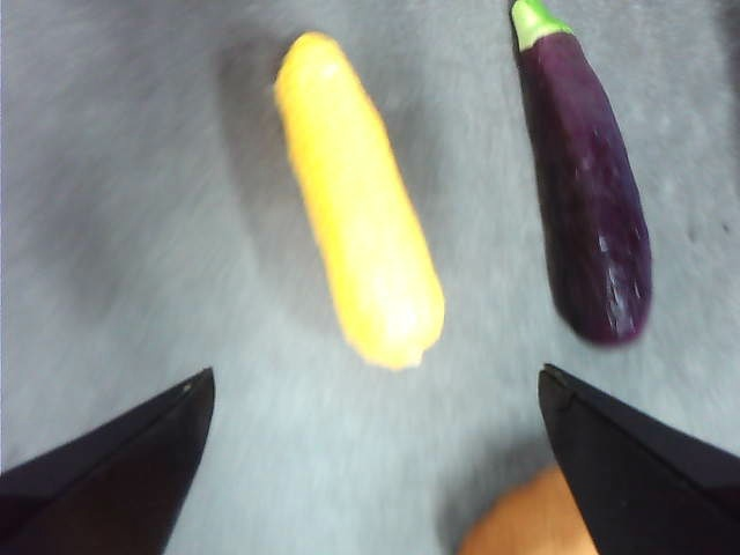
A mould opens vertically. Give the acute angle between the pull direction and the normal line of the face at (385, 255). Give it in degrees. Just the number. 3
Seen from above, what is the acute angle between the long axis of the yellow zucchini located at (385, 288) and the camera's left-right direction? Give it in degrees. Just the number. 71
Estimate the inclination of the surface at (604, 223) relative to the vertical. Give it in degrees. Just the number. 67
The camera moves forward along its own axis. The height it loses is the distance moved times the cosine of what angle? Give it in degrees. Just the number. 16
